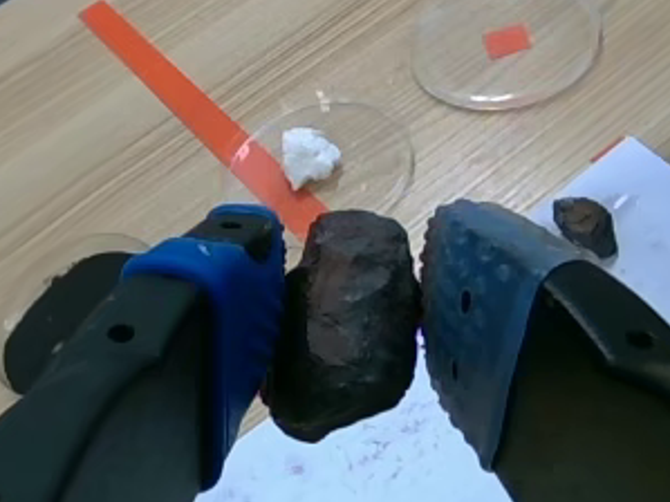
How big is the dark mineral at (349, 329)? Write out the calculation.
Actual span ≈ 3.7 cm
Edges: (326, 436), (374, 215)
Apparent span = √((374 − 326)² + (436 − 215)²) = 226 px
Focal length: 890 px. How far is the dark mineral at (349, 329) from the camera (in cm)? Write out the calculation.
Depth = focal length × actual span / apparent span = 890 × 3.7 / 226 = 14.6 cm
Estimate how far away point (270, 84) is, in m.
0.46
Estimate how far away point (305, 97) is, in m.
0.45
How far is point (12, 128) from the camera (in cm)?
50.3
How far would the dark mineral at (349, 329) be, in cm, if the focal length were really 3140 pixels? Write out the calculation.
Depth = focal length × actual span / apparent span = 3140 × 3.7 / 226 = 51.4 cm
